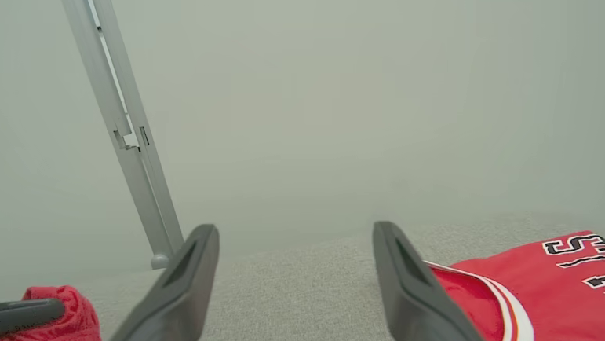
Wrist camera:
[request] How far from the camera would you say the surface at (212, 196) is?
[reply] ~76.2 cm.
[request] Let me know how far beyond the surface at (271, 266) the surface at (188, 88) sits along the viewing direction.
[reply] ~24.7 cm.
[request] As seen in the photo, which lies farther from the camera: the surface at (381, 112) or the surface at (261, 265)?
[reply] The surface at (381, 112).
